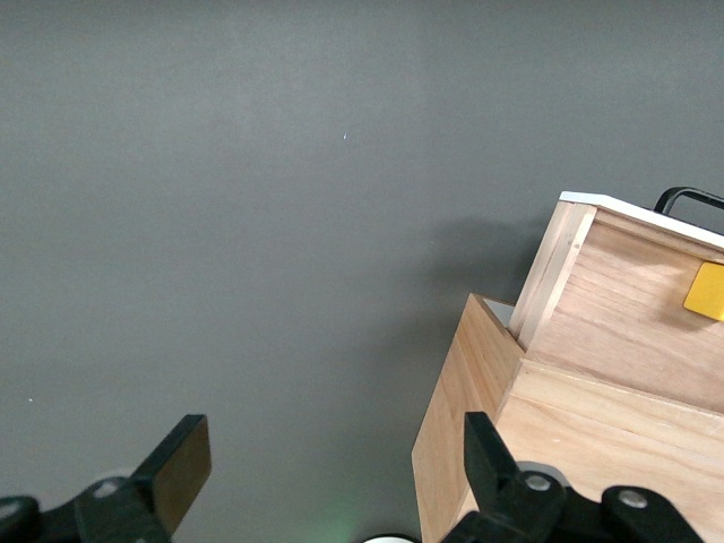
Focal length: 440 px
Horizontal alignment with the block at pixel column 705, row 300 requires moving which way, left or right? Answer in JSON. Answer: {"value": "right"}
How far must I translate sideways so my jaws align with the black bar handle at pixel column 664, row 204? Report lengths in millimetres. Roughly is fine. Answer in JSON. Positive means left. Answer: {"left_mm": -276}
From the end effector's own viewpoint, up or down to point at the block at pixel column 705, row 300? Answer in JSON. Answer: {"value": "up"}
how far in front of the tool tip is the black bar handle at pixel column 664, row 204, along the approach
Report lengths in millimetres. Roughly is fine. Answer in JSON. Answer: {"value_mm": 233}
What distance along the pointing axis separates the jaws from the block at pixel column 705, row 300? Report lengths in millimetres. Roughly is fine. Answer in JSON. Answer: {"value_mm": 260}
